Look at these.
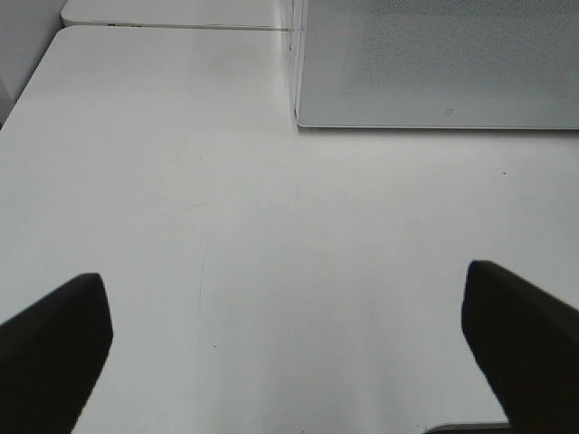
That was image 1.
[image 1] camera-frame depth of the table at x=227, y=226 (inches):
18
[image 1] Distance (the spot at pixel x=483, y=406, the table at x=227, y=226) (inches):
10
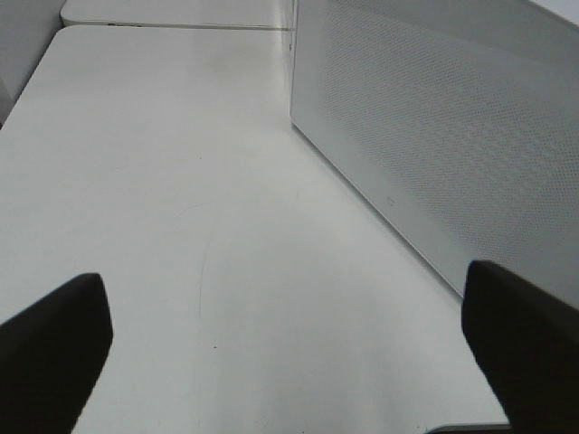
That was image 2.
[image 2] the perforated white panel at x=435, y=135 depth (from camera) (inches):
14
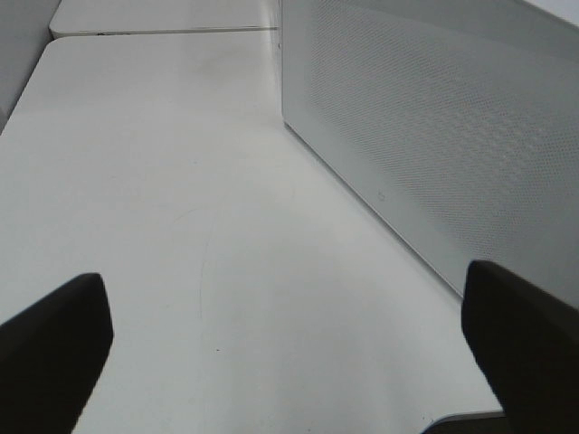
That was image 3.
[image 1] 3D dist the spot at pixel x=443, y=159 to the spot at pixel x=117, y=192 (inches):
14
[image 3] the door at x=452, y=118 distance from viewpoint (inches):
12
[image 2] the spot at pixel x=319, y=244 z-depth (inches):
17
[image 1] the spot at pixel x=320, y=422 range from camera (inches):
13
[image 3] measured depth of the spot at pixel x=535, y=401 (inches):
4
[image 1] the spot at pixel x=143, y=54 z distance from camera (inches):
25
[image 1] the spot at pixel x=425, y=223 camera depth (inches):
18
